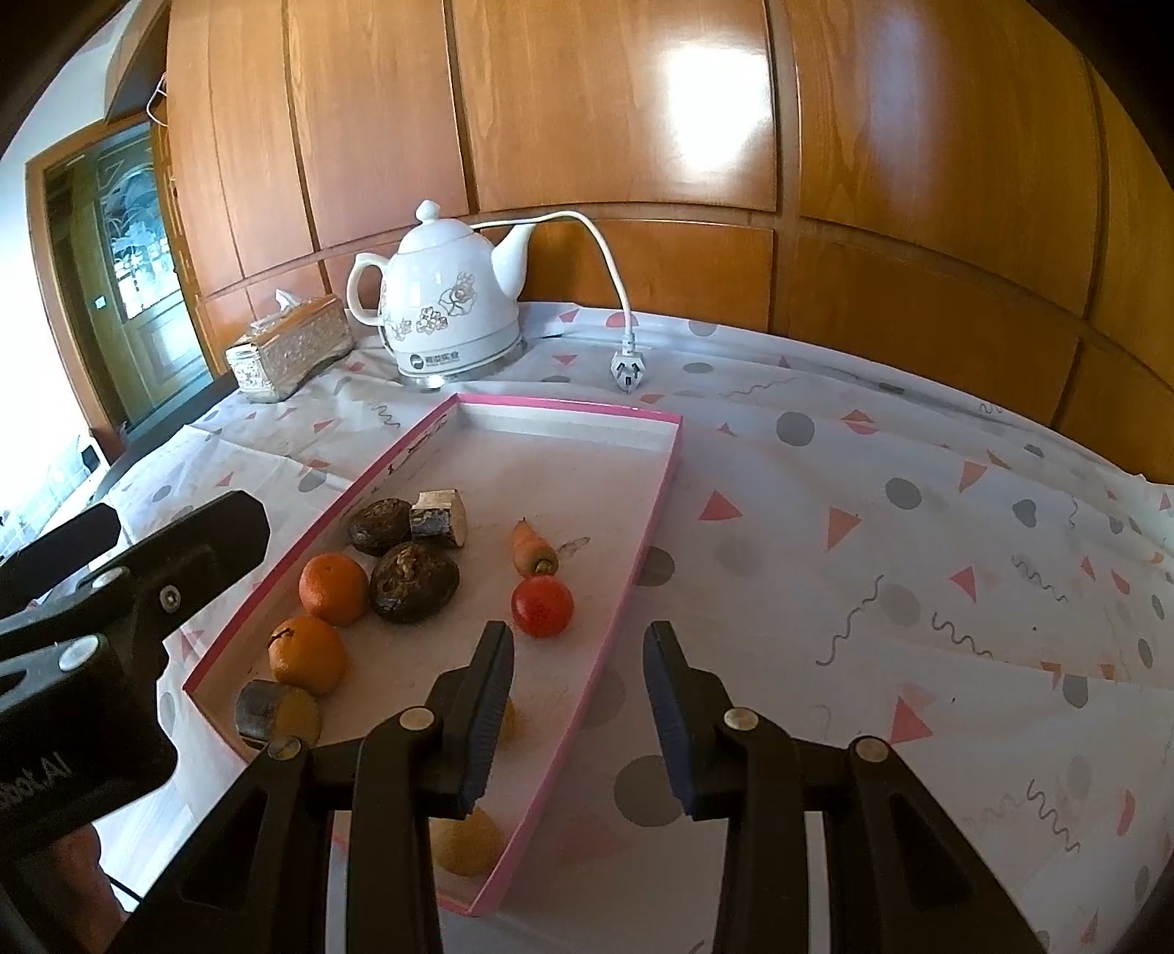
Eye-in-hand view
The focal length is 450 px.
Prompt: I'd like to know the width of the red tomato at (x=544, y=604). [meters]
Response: 0.028 meters

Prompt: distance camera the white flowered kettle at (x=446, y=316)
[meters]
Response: 0.400 meters

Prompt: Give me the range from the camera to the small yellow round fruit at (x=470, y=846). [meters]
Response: 0.126 meters

